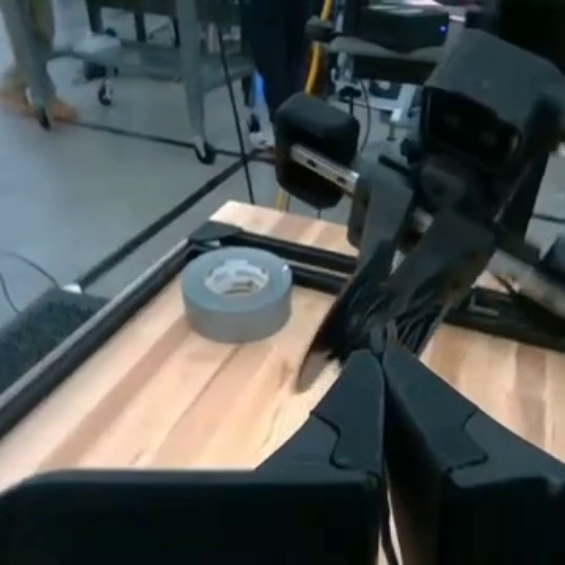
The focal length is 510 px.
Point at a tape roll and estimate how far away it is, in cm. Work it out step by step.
Location: (237, 280)
Edge pixels: (184, 295), (289, 295)
Apparent size = 289 − 184 = 105 px
Actual size ≈ 12.3 cm
Distance from the camera = focal length × actual size ÷ apparent size = 510 × 12.3 ÷ 105 = 59.7 cm
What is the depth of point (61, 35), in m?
3.188
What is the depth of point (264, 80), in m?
2.578
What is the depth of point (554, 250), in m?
0.231
